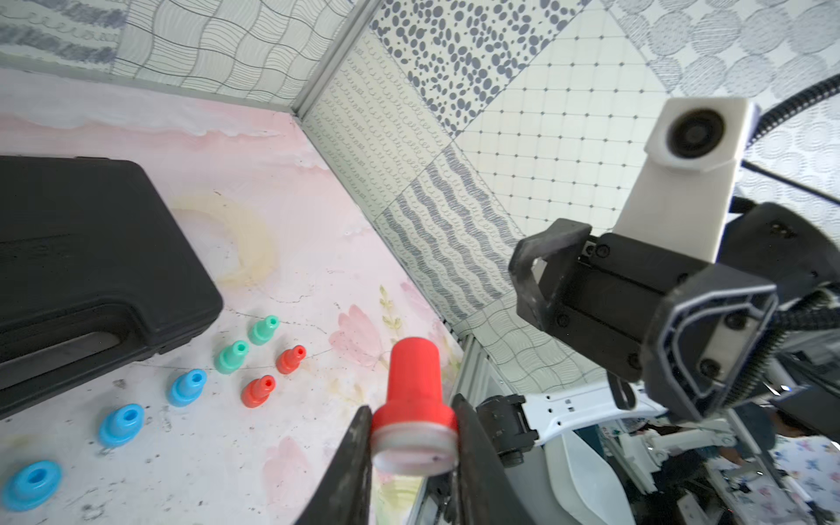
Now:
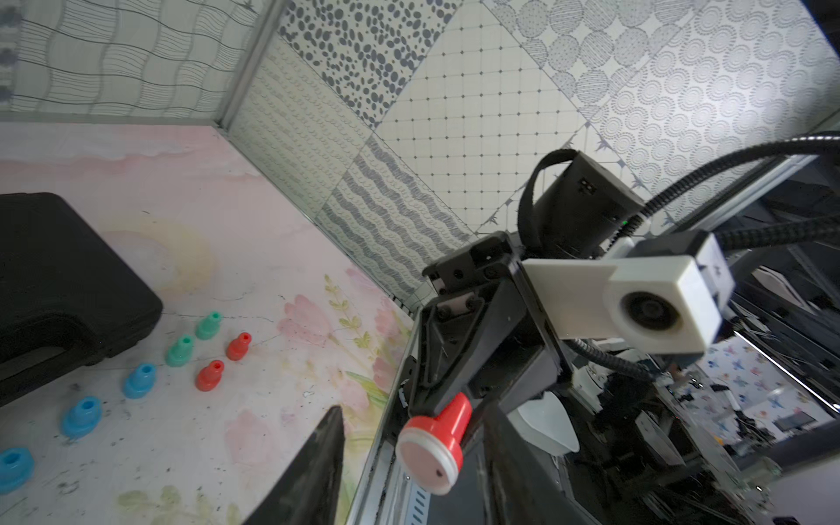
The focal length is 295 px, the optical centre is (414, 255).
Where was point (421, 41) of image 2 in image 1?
[526, 48]
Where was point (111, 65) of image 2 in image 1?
[209, 39]
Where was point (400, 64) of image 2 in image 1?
[496, 71]
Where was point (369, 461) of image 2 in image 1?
[411, 519]
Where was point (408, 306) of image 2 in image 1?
[458, 333]
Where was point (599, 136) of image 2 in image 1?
hidden
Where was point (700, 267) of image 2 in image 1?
moved
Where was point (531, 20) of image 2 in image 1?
[667, 35]
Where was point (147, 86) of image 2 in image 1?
[238, 66]
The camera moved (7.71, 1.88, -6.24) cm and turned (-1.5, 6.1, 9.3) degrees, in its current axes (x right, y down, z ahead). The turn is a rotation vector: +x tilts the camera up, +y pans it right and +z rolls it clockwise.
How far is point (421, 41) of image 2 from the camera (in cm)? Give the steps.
Match in image 1: (526, 48)
Lens distortion: small, but non-square pixels can throw off triangulation
Depth by eye ≈ 65.6 cm
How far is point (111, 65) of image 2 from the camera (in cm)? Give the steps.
Match in image 1: (209, 39)
Lens distortion: small, but non-square pixels can throw off triangulation
Depth by eye ≈ 51.6 cm
